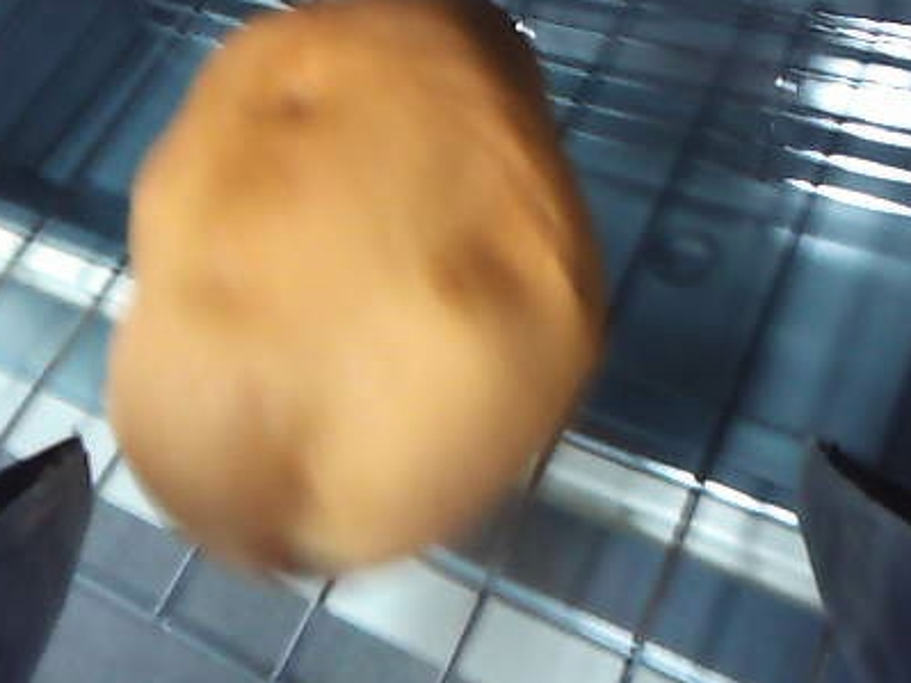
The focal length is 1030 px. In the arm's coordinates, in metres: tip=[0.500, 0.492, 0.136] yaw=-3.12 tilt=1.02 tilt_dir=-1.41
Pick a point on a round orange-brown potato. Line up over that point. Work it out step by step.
Round orange-brown potato: pixel (357, 295)
Going straight down, the gripper lands at: (462, 464)
Offset right in the picture ~ -0.009 m
Offset up in the picture ~ 0.013 m
Picture right, in the arm's axes = (cos(yaw), sin(yaw)) = (cos(-3.12), sin(-3.12)) = (-1.000, -0.022)
Picture up, in the arm's axes = (-sin(yaw), cos(yaw)) = (0.022, -1.000)
Move = offset right * picture right + offset up * picture up = -0.009 * (-1.000, -0.022) + 0.013 * (0.022, -1.000) = (0.009, -0.013) m
New position = tip + move = (0.500, 0.492) + (0.009, -0.013) = (0.509, 0.479) m
Distance to move = sqrt(0.009**2 + (-0.013)**2) = 0.016 m
Lined up to begin with (within 0.02 m)? 0.016 < 0.02, so yes
